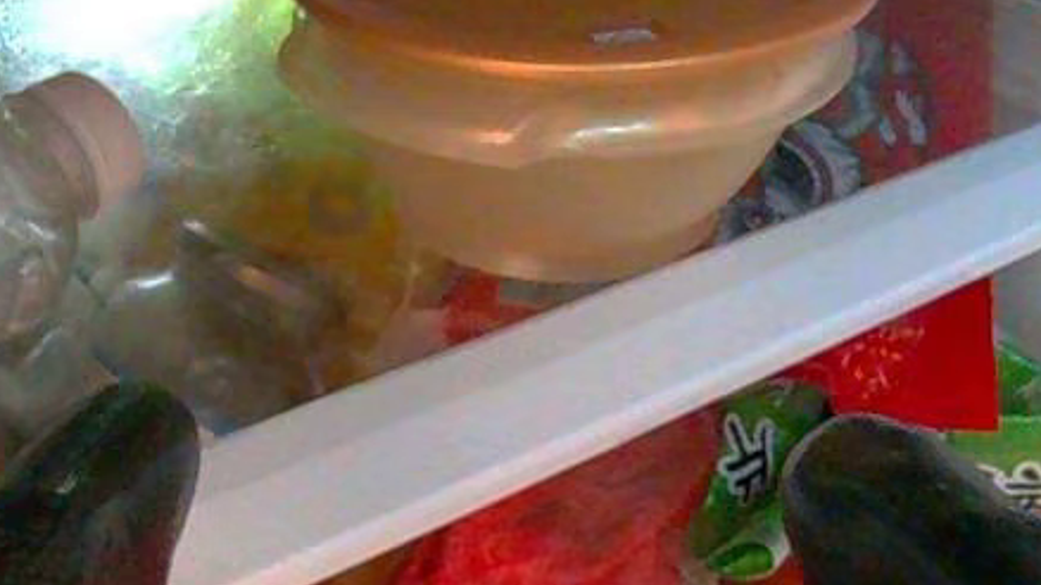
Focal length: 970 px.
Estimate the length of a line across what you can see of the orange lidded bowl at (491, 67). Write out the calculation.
True size ≈ 12.1 cm
Edge pixels: (278, 62), (851, 77)
Size in the image = √((851 - 278)² + (77 - 62)²) = 573 px
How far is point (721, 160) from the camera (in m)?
0.203
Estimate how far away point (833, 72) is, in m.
0.201
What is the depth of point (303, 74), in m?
0.195
